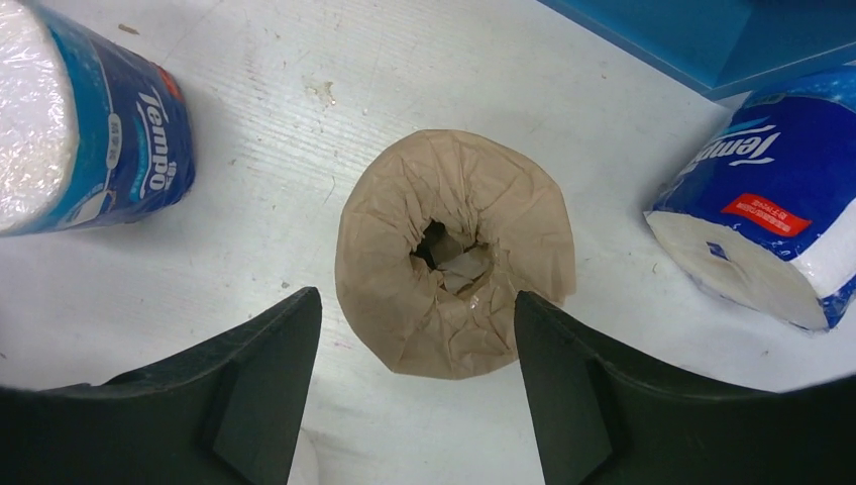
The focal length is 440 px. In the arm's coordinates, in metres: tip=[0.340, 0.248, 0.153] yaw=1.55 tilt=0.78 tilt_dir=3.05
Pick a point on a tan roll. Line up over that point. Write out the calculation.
Tan roll: at (454, 253)
Going straight down, the gripper lands at: (411, 278)
Gap right in the picture ≈ 0.022 m
Gap up in the picture ≈ 0.007 m
Picture right, in the arm's axes = (cos(yaw), sin(yaw)) = (cos(1.55), sin(1.55)) = (0.021, 1.000)
Picture up, in the arm's axes = (-sin(yaw), cos(yaw)) = (-1.000, 0.021)
Move = gap right · picture right + gap up · picture up = 0.022 · (0.021, 1.000) + 0.007 · (-1.000, 0.021) = (-0.007, 0.022) m
New position = tip + move = (0.340, 0.248) + (-0.007, 0.022) = (0.333, 0.270) m
Distance to move = √((-0.007)² + 0.022²) = 0.023 m
Lined up already (within 0.02 m)? 0.023 ≥ 0.02, so no
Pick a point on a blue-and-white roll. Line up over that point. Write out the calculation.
Blue-and-white roll: at (91, 121)
Going straight down, the gripper lands at: (411, 278)
Gap right in the picture ≈ -0.132 m
Gap up in the picture ≈ 0.064 m
Picture right, in the arm's axes = (cos(yaw), sin(yaw)) = (cos(1.55), sin(1.55)) = (0.021, 1.000)
Picture up, in the arm's axes = (-sin(yaw), cos(yaw)) = (-1.000, 0.021)
Move = gap right · picture right + gap up · picture up = -0.132 · (0.021, 1.000) + 0.064 · (-1.000, 0.021) = (-0.067, -0.131) m
New position = tip + move = (0.340, 0.248) + (-0.067, -0.131) = (0.273, 0.117) m
Distance to move = √((-0.067)² + (-0.131)²) = 0.147 m
Lined up already (within 0.02 m)? 0.147 ≥ 0.02, so no
